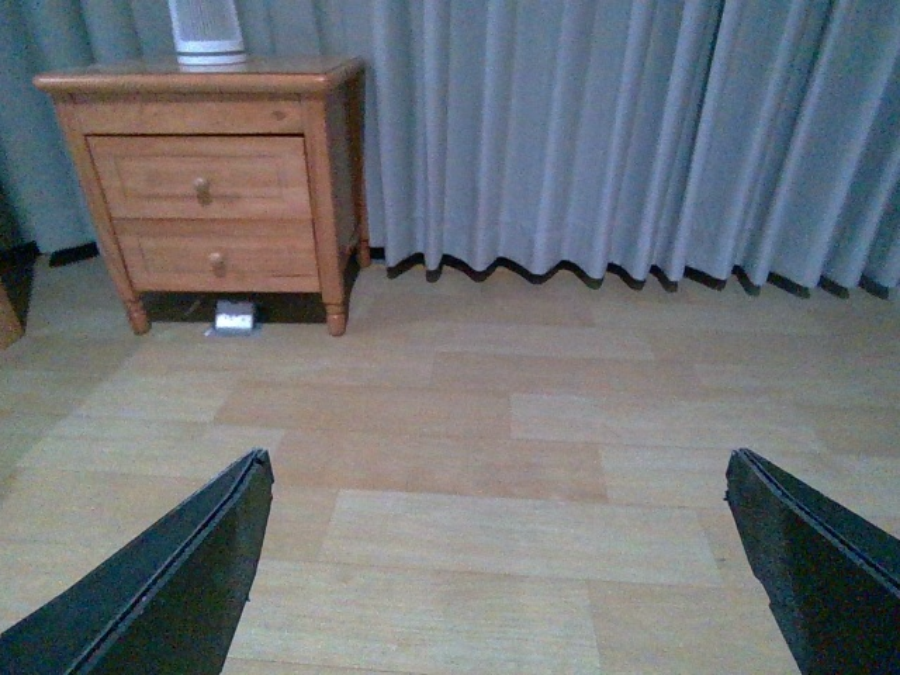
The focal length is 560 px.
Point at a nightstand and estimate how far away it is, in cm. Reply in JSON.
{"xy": [220, 175], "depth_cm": 94.6}
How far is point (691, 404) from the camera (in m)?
1.002
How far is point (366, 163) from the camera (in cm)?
124.5
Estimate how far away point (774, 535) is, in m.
0.088
